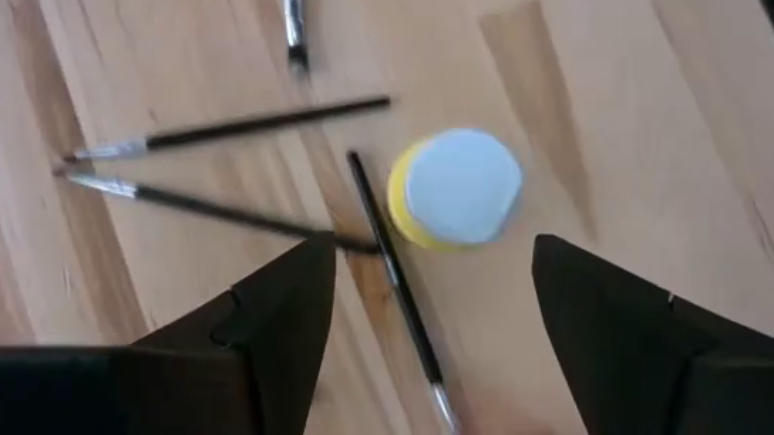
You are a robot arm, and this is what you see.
Prompt: camera view, up or down, to get the fingers pointed at the yellow white-capped paint bottle
Response: up

